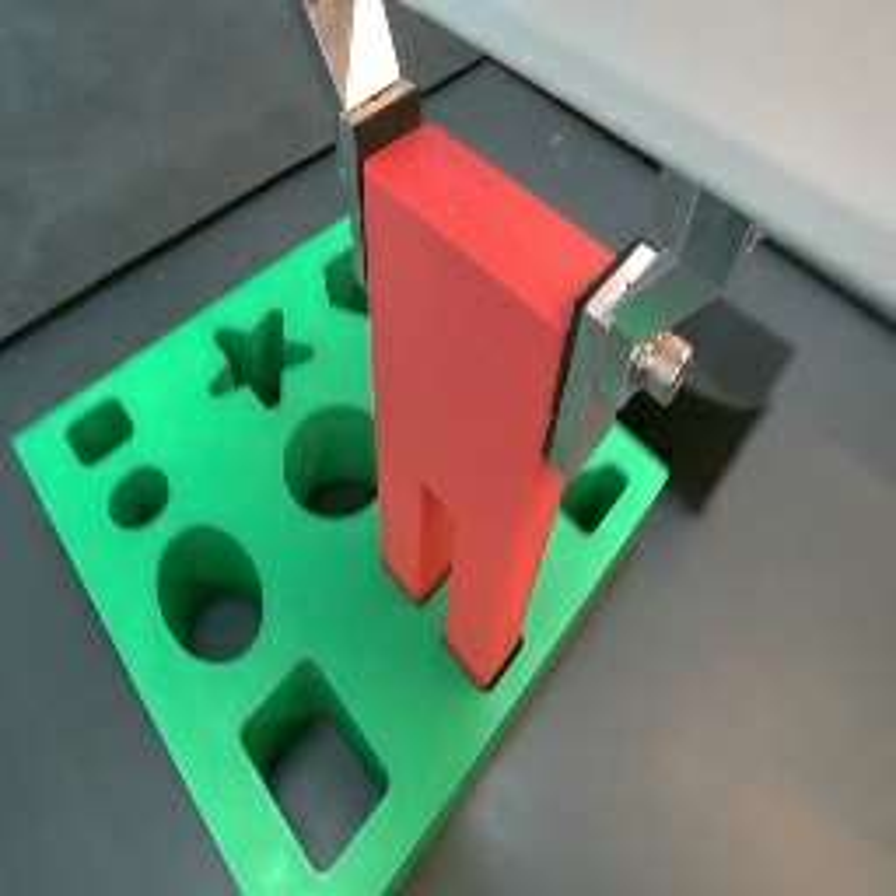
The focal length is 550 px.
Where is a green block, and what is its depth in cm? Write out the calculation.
Pixel: (204, 467)
Endpoints: (78, 400), (510, 716)
Size in the image = √((510 - 78)² + (716 - 400)²) = 535 px
True size ≈ 23.5 cm
Depth = focal length × true size / size in the image = 550 × 23.5 / 535 = 24.2 cm
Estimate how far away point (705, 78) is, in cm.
6.4
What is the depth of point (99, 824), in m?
0.230
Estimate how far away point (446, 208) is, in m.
0.124
